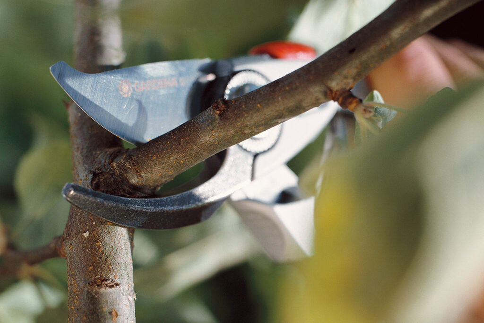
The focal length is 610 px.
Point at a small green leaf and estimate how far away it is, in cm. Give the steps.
Location: (380, 109)
Edges: (370, 92), (389, 120)
Size in pixels = sqrt((389 - 370)^2 + (120 - 92)^2) = 34 px
True size ≈ 1.1 cm
Depth = focal length * true size / size in pixels = 610 * 1.1 / 34 = 19.7 cm
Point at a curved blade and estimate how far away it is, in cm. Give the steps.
Location: (134, 96)
Edges: (62, 87), (188, 96)
Size in pixels = sqrt((188 - 62)^2 + (96 - 87)^2) = 126 px
True size ≈ 4.3 cm
Depth = focal length * true size / size in pixels = 610 * 4.3 / 126 = 20.8 cm
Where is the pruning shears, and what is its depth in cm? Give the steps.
Location: (222, 172)
Edges: (50, 71), (314, 201)
Size in pixels = sqrt((314 - 50)^2 + (201 - 71)^2) = 294 px
True size ≈ 10.6 cm
Depth = focal length * true size / size in pixels = 610 * 10.6 / 294 = 22.0 cm
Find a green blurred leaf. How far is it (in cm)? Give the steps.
Location: (43, 185)
Edges: (36, 244), (48, 123)
Size in pixels = sqrt((48 - 36)^2 + (244 - 123)^2) = 122 px
True size ≈ 6.2 cm
Depth = focal length * true size / size in pixels = 610 * 6.2 / 122 = 31.0 cm
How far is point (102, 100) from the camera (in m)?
0.20
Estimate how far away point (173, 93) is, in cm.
21.8
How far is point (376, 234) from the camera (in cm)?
13.3
